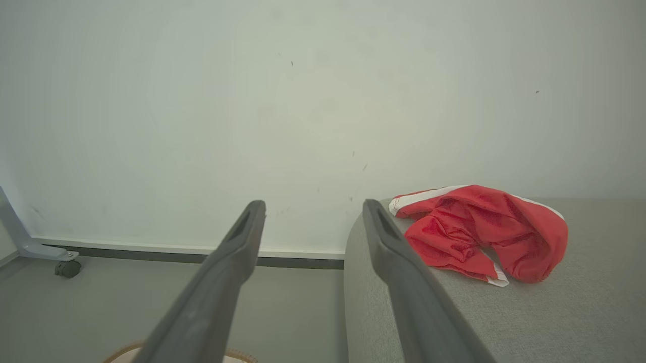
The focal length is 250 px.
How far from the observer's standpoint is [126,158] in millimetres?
691

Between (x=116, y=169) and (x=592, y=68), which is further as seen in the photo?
(x=116, y=169)

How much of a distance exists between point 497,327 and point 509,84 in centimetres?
55.1

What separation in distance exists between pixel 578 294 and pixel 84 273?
3.964 ft

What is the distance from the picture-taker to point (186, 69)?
22.80 inches

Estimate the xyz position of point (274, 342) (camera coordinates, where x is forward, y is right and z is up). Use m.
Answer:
(0.597, -0.114, -0.354)

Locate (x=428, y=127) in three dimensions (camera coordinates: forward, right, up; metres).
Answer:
(0.594, 0.260, 0.171)

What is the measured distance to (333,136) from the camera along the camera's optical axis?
2.034ft

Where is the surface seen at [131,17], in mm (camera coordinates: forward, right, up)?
(536, -426, 406)

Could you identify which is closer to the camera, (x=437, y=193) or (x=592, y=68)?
(x=437, y=193)

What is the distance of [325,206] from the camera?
0.708m

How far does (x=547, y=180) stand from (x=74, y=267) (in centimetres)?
143.5

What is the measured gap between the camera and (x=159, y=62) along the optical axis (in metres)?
0.576

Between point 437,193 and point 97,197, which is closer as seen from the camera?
point 437,193

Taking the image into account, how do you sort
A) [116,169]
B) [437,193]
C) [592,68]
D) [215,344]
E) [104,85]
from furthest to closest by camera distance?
[116,169]
[104,85]
[592,68]
[437,193]
[215,344]

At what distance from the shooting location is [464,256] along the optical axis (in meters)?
0.311

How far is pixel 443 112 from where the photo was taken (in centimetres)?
57.7

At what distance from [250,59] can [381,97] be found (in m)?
0.311

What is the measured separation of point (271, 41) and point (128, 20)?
331 mm

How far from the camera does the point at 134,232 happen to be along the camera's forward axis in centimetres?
80.2

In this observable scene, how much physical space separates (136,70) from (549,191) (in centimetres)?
109.9

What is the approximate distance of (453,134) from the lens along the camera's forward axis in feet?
1.953

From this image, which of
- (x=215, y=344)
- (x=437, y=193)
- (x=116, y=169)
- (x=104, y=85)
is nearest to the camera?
(x=215, y=344)
